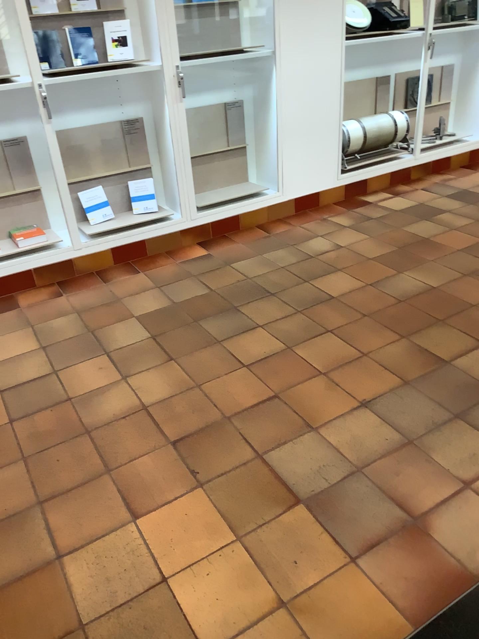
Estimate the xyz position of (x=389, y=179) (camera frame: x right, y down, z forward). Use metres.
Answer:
(1.32, -1.16, 4.65)

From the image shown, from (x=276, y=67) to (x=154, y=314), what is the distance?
1.94 metres

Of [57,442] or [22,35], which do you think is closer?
[57,442]

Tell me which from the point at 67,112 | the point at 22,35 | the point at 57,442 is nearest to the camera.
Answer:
the point at 57,442

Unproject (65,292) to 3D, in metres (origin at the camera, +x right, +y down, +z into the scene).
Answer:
(-1.06, -0.12, 3.23)

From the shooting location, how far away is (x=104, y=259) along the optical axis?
139 inches

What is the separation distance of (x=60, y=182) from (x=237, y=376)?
5.56ft

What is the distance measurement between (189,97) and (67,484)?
2.84m

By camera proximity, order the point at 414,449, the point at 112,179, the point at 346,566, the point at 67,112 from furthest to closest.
1. the point at 112,179
2. the point at 67,112
3. the point at 414,449
4. the point at 346,566

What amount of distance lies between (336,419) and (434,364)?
576 millimetres

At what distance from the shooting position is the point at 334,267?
3291 mm

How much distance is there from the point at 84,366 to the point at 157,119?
173 centimetres

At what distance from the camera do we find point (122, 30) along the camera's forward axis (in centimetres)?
322

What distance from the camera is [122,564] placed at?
160cm

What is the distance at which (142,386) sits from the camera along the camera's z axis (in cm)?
235

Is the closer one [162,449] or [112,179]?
[162,449]

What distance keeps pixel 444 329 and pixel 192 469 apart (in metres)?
1.43

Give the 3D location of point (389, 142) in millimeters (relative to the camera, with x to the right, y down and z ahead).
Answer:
(1310, -1479, 4609)

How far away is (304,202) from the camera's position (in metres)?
4.23

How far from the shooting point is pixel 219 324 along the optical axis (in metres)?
2.78

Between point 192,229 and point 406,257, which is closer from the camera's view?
point 406,257

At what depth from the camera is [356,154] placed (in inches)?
173

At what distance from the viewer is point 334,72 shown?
12.7ft
